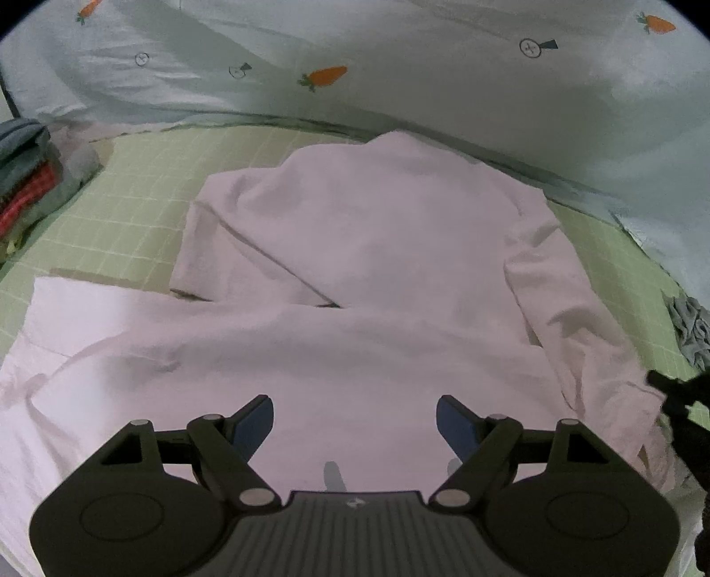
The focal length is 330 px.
Can you tell if point x=137, y=491 is closer to the camera than the green checked sheet at x=111, y=208?
Answer:
yep
Depth reading at the pale pink long-sleeved shirt at x=364, y=248?
Answer:
roughly 12.7 inches
From this vantage point, how far off is point x=553, y=368?
Answer:
roughly 11.3 inches
How far is point x=272, y=102 from me, looking through this camera?
Answer:
roughly 15.1 inches
Camera distance of point x=172, y=125?
Answer:
roughly 16.0 inches
Is point x=556, y=92 in excess of 5 inches from the lens?
Answer:
yep
Would you say point x=589, y=384 is behind point x=198, y=402, depth-wise, from the camera's view?
Answer:
yep
